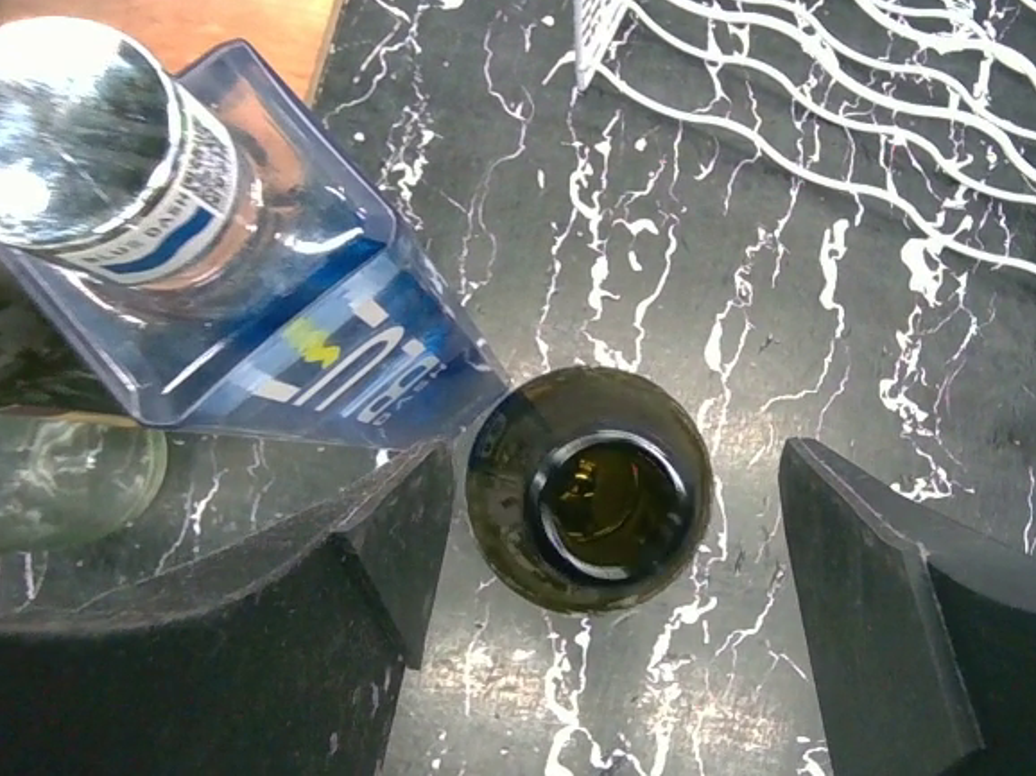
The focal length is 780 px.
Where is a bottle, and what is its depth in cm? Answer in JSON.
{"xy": [189, 228], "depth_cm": 11.6}
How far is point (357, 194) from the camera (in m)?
0.14
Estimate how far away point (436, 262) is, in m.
0.42
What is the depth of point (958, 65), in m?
0.46
